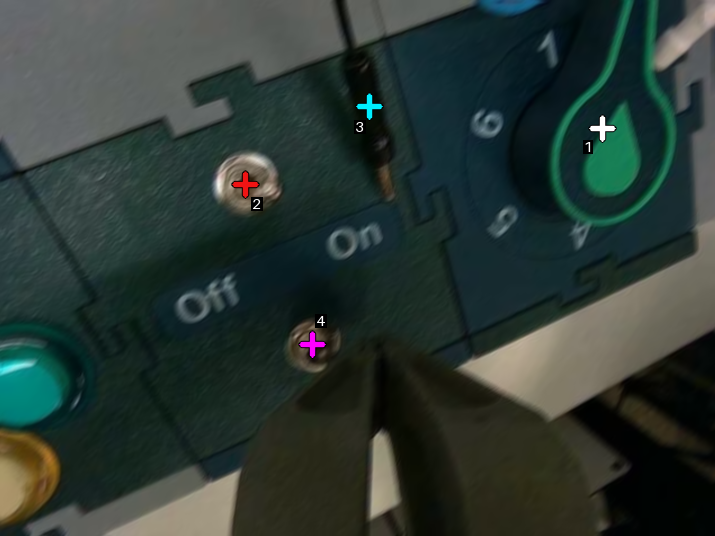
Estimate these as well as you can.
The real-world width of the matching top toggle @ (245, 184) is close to 0.017 metres.
